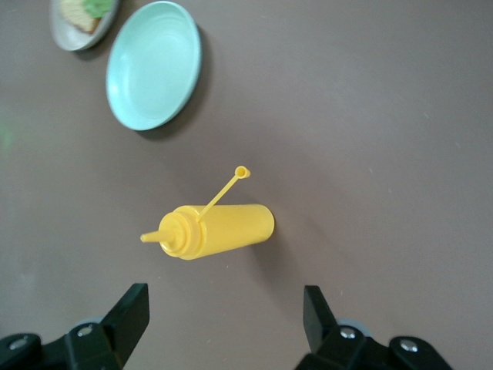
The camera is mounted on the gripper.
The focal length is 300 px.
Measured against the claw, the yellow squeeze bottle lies left.
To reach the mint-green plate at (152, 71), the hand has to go left.
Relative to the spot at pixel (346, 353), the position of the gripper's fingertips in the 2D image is higher.
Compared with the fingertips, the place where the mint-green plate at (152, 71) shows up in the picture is higher.
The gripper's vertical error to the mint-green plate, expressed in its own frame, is 21 cm up.
